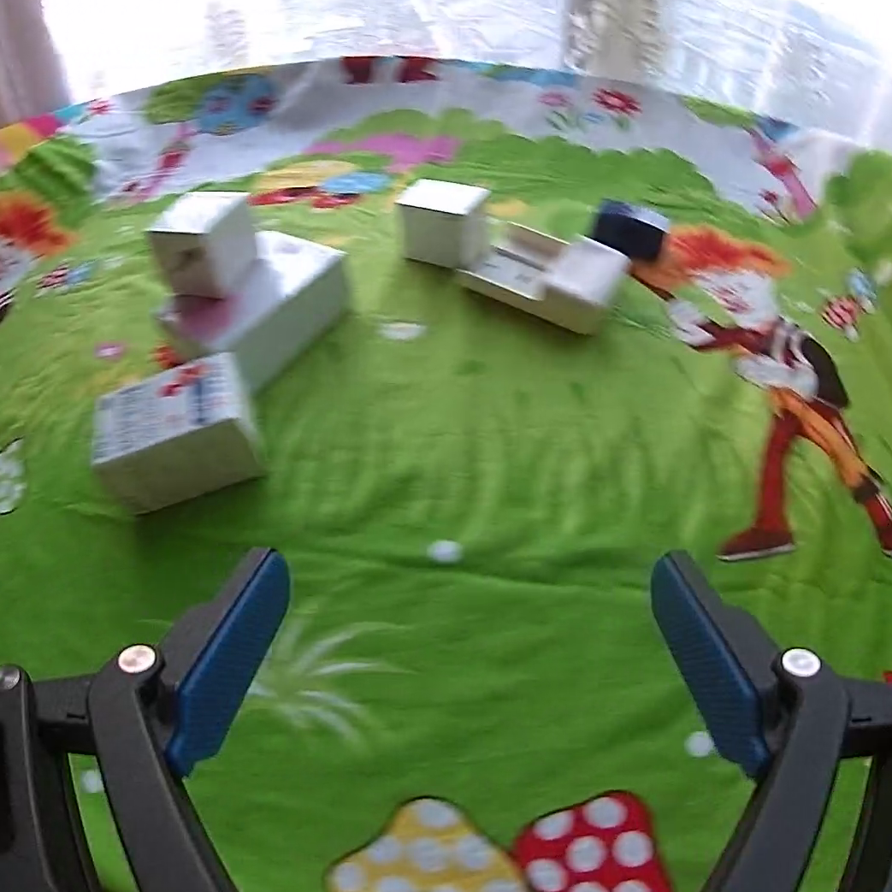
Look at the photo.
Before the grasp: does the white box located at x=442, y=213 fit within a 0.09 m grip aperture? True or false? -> true
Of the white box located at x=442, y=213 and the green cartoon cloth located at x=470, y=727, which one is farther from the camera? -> My answer is the white box.
